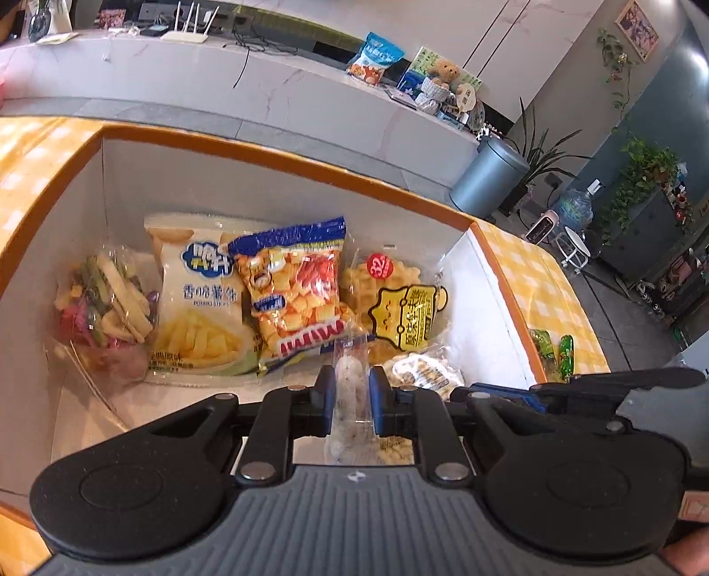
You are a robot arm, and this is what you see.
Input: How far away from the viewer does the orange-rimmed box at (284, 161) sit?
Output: 201 millimetres
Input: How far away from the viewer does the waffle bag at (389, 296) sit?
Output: 250 millimetres
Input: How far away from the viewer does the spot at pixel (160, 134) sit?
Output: 165 millimetres
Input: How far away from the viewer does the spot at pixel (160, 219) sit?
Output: 201 millimetres
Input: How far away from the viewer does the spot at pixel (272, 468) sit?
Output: 60 millimetres
